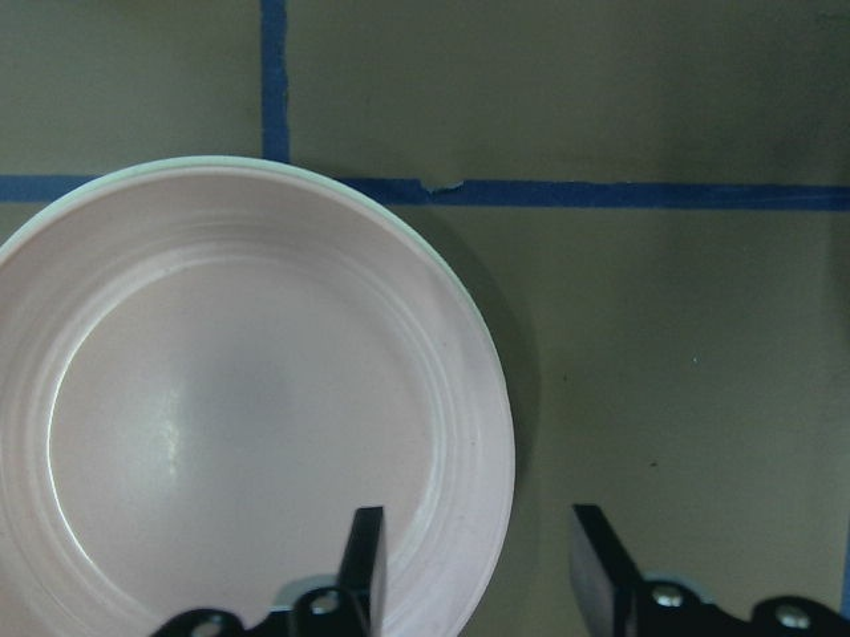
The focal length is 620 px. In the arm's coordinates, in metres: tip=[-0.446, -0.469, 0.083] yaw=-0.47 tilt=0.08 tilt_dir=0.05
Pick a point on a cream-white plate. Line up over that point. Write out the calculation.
Cream-white plate: pixel (243, 358)
Going straight down, the gripper lands at: (450, 458)
Error right in the image ≈ -0.076 m
Error up in the image ≈ 0.040 m
Image right, in the arm's axes = (cos(yaw), sin(yaw)) = (cos(-0.47), sin(-0.47)) = (0.892, -0.453)
Image up, in the arm's axes = (-sin(yaw), cos(yaw)) = (0.453, 0.892)
Move = error right × image right + error up × image up = -0.076 × (0.892, -0.453) + 0.040 × (0.453, 0.892) = (-0.050, 0.070) m
New position = tip + move = (-0.446, -0.469) + (-0.050, 0.070) = (-0.496, -0.399) m
Distance to move = √((-0.050)² + 0.070²) = 0.086 m
Lined up to begin with (within 0.02 m)? 0.086 ≥ 0.02, so no
